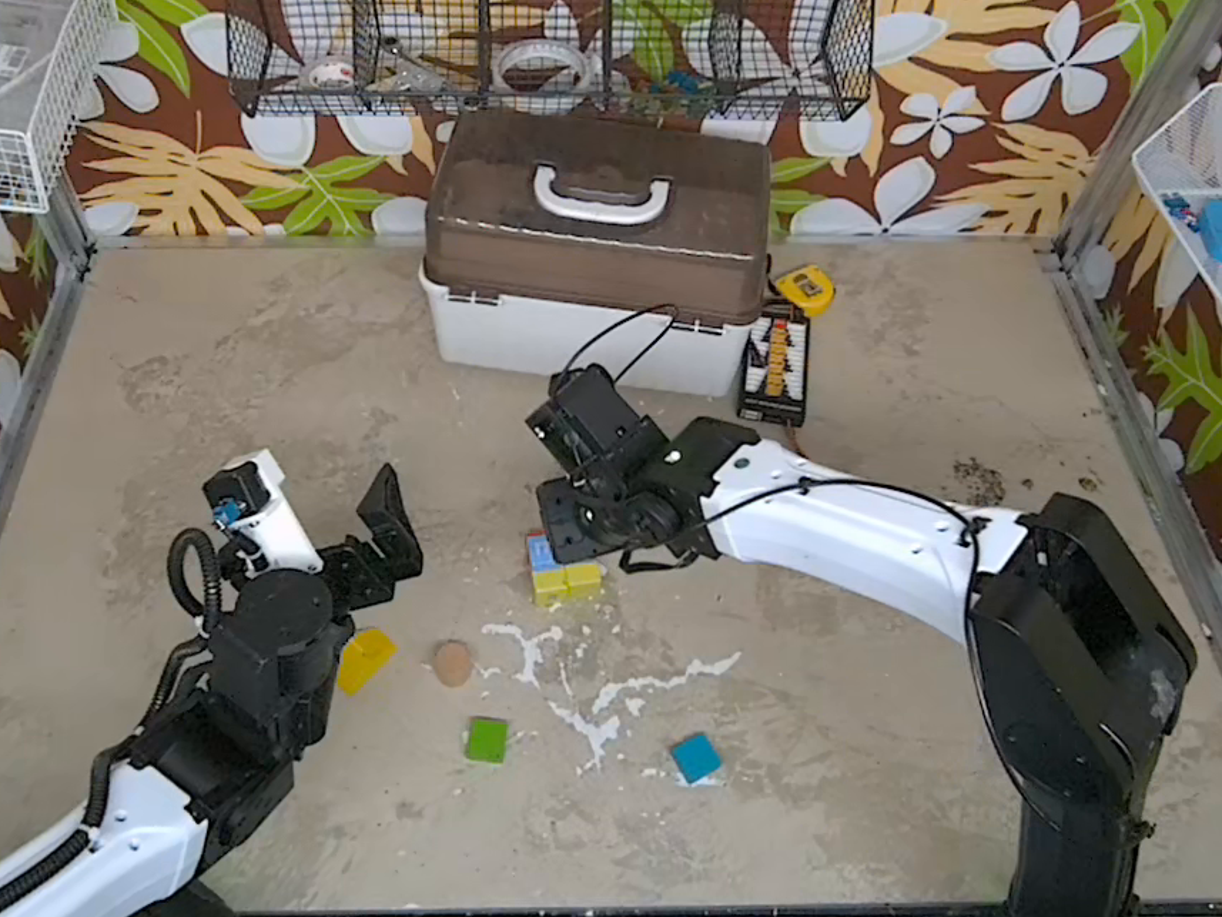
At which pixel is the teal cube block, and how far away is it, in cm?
(697, 757), 85.9 cm
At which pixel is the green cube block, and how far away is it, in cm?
(486, 738), 86.8 cm
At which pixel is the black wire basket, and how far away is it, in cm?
(488, 2), 98.5 cm
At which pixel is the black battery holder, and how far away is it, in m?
(776, 360), 1.103 m
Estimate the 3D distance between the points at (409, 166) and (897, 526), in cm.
77.3
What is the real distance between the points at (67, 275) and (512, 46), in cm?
63.1
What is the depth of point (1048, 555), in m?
0.539
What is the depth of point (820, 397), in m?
1.095
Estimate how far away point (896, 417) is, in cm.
109.0
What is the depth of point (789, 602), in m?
0.950
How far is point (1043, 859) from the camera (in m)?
0.596
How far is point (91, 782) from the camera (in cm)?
56.7
